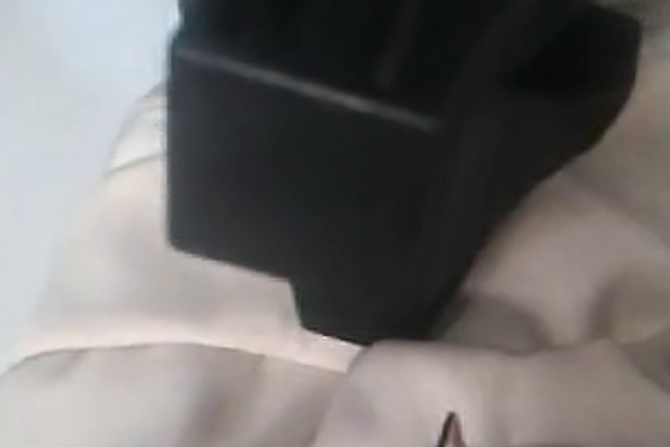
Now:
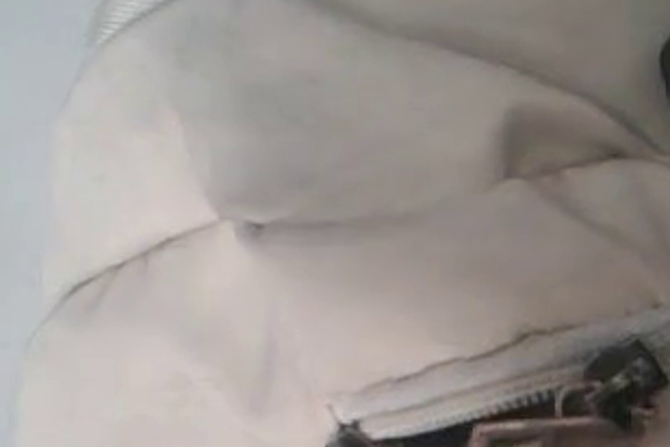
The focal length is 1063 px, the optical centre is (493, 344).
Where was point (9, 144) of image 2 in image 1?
[7, 198]
